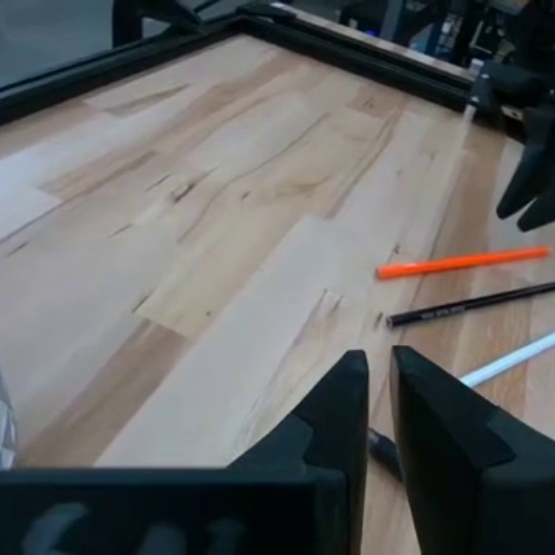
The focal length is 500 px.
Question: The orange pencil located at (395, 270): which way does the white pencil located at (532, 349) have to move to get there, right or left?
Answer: Left.

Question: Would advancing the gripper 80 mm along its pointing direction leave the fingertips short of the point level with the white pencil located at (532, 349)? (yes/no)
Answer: Yes.

